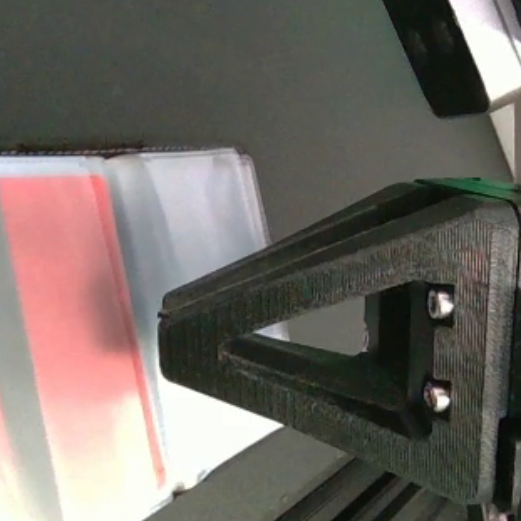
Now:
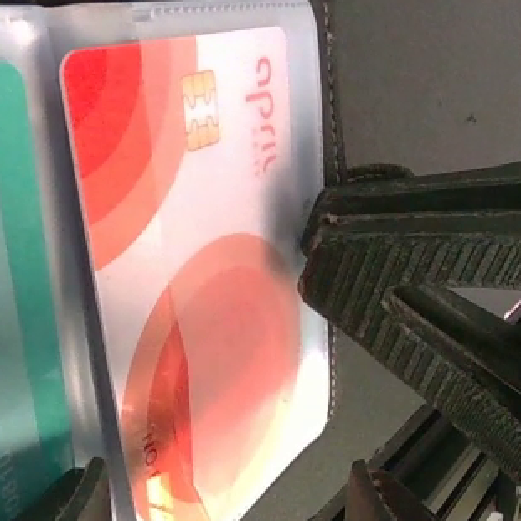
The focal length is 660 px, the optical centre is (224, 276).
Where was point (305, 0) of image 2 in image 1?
[229, 152]
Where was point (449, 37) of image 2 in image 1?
[337, 171]
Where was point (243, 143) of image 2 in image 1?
[202, 222]
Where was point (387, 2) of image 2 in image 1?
[286, 152]
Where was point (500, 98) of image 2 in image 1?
hidden
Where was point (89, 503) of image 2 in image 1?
on the gripper
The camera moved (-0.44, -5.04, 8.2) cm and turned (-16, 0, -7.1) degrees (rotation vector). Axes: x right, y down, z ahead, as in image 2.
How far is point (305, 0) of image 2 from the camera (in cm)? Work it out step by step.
In image 1: (229, 152)
Lens distortion: small
With the camera's turn undone = (229, 152) rotated by (16, 0, 7.1) degrees = (259, -53)
Parallax in y = -53 - 0 = -53 px
Pixels from centre = -53 - 276 = -329 px
Depth = (focal length × move down - pixels from centre × move ahead) / parallax = (660 × (-5.04) - (-329) × 8.2) / (-53) = (-3326.4 - (-2697.8)) / (-53) = -628.6 / (-53) = 11.9 cm
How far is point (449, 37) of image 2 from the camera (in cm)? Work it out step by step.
In image 1: (337, 171)
Lens distortion: small
With the camera's turn undone = (337, 171) rotated by (16, 0, 7.1) degrees = (372, -15)
Parallax in x = 372 - 449 = -77 px
Pixels from centre = 372 - 224 = 148 px
Depth = (focal length × move right - pixels from centre × move ahead) / parallax = (660 × (-0.44) - 148 × 8.2) / (-77) = (-290.4 - 1213.6) / (-77) = -1504 / (-77) = 19.5 cm
